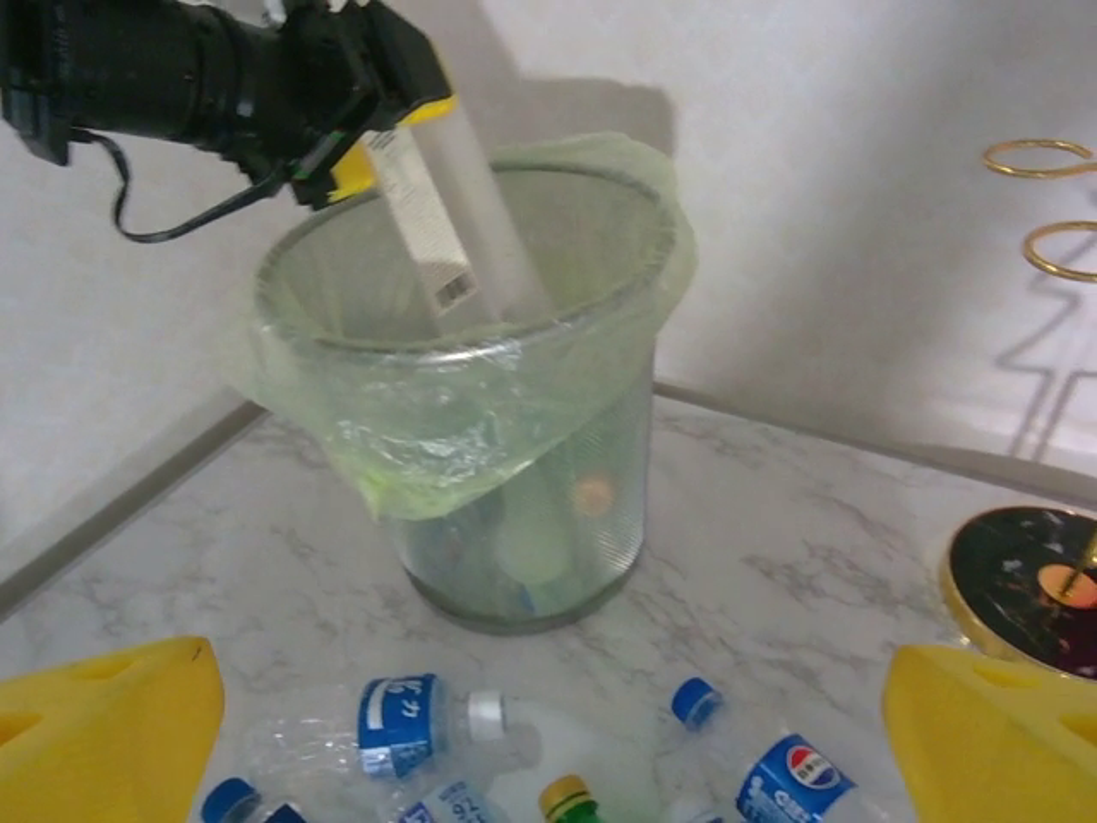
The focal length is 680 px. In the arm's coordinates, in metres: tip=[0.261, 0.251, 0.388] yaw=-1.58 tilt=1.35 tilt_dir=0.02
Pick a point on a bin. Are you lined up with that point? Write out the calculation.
Bin: at (583, 498)
Going straight down, the gripper lands: below the picture
Gap right in the picture ≈ -0.008 m
Gap up in the picture ≈ 0.257 m
Picture right, in the arm's axes = (cos(yaw), sin(yaw)) = (cos(-1.58), sin(-1.58)) = (-0.009, -1.000)
Picture up, in the arm's axes = (-sin(yaw), cos(yaw)) = (1.000, -0.009)
Move = gap right · picture right + gap up · picture up = -0.008 · (-0.009, -1.000) + 0.257 · (1.000, -0.009) = (0.257, 0.006) m
Target = tip + move = (0.261, 0.251) + (0.257, 0.006) = (0.518, 0.257) m
Distance to move = √(0.257² + 0.006²) = 0.257 m
Lined up (within 0.02 m)? 0.257 ≥ 0.02, so no
